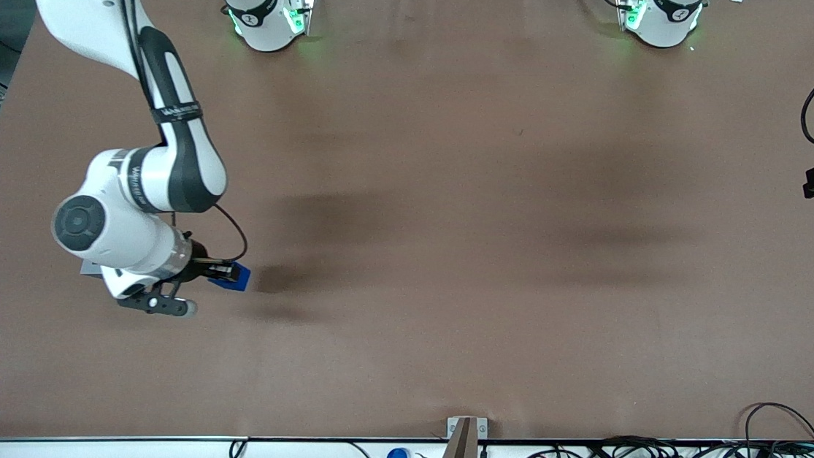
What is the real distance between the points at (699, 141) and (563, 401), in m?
0.695
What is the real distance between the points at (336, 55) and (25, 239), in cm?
84.8
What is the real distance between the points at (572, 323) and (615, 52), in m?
0.717
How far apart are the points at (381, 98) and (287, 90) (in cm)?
25.0
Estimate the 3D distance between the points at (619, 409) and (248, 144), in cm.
104.4
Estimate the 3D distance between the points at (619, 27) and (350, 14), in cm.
73.7
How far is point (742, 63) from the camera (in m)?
1.257
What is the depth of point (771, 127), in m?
1.187
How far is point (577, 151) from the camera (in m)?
1.177
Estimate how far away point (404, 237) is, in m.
1.109
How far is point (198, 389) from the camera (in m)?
1.000
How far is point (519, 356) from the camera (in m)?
1.011
